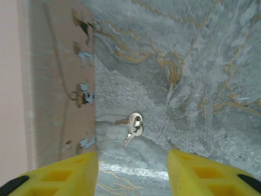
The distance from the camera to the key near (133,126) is 17 centimetres.
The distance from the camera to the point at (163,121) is 16 centimetres.
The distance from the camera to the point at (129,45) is 16 centimetres.
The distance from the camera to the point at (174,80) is 15 centimetres.
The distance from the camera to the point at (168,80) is 15 centimetres.
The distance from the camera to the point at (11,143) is 9 centimetres.
